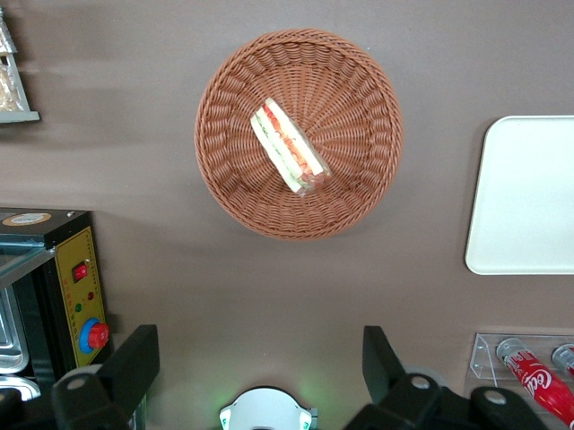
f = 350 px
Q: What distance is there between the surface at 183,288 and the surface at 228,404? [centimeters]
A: about 28.3 cm
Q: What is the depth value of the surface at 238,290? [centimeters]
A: about 63.1 cm
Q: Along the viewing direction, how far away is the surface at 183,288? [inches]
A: about 24.9 in
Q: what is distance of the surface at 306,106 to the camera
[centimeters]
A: about 51.2 cm
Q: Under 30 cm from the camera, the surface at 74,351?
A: no
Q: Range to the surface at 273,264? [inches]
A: about 24.1 in
